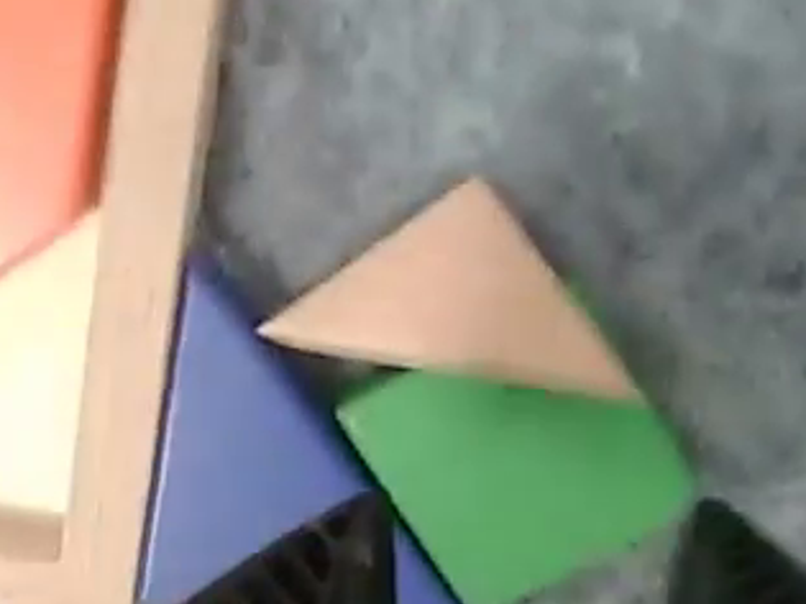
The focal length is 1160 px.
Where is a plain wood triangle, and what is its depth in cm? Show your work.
Location: (456, 303)
Opposite edges: (447, 373), (475, 178)
Span in the image = √((475 - 447)² + (373 - 178)²) = 197 px
True span ≈ 2.4 cm
Distance from the camera = focal length · true span / span in the image = 1160 · 2.4 / 197 = 14.1 cm
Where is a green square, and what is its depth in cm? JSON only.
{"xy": [515, 479], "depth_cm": 14.9}
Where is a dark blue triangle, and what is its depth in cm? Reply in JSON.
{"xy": [239, 461], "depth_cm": 14.8}
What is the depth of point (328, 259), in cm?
14.8
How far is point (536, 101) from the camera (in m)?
0.142
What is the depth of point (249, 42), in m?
0.140
